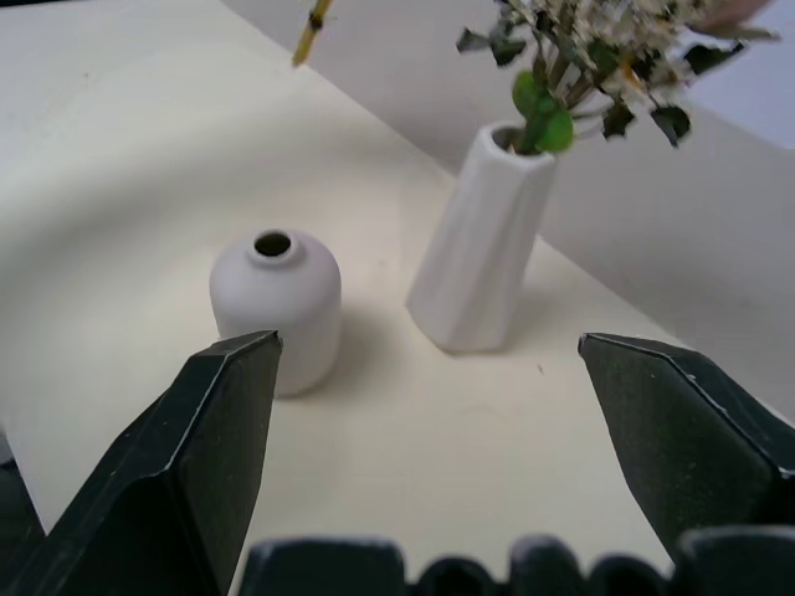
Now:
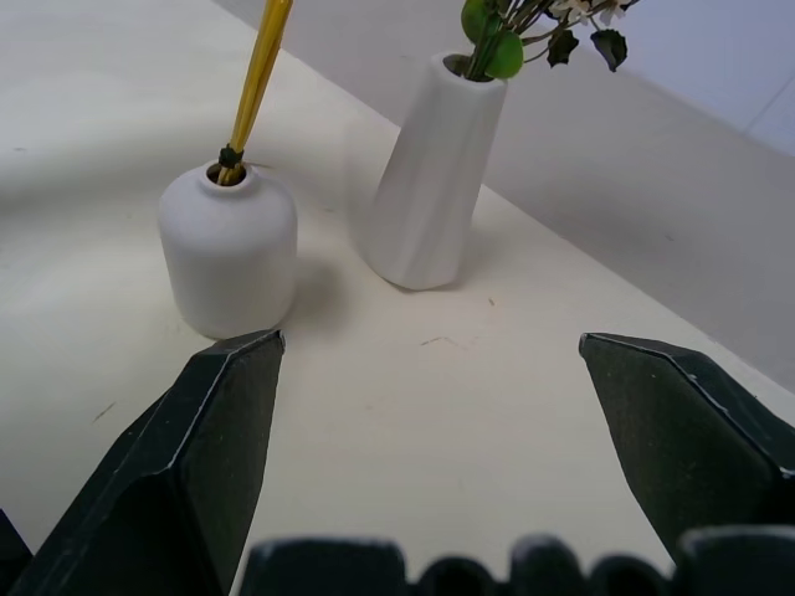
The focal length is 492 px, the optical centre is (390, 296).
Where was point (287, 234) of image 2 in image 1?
[328, 301]
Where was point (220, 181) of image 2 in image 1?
[266, 251]
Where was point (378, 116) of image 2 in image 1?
[439, 167]
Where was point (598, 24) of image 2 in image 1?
[658, 100]
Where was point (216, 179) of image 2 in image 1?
[263, 249]
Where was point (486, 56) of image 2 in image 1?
[536, 130]
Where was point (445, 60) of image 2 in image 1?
[494, 132]
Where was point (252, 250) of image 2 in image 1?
[293, 318]
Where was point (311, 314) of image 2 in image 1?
[353, 373]
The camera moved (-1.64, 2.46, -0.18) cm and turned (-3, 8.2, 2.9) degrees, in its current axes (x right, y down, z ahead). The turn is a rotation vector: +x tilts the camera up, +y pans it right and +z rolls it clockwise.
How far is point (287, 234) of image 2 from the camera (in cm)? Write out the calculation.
In image 1: (328, 301)
Lens distortion: small
With the camera's turn undone = (328, 301) rotated by (3, -8.2, -2.9) degrees = (254, 280)
Parallax in y = 280 − 234 = 46 px
Pixels from centre = 280 − 296 = -16 px
Depth = (focal length × move down − pixels from centre × move ahead) / parallax = (492 × 2.46 − (-16) × (-0.18)) / 46 = (1210.32 − 2.88) / 46 = 1207.44 / 46 = 26.2 cm
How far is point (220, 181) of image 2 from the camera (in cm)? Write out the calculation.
In image 1: (266, 251)
Lens distortion: small
With the camera's turn undone = (266, 251) rotated by (3, -8.2, -2.9) degrees = (184, 231)
Parallax in y = 231 − 181 = 50 px
Pixels from centre = 231 − 296 = -65 px
Depth = (focal length × move down − pixels from centre × move ahead) / parallax = (492 × 2.46 − (-65) × (-0.18)) / 50 = (1210.32 − 11.7) / 50 = 1198.62 / 50 = 24.0 cm
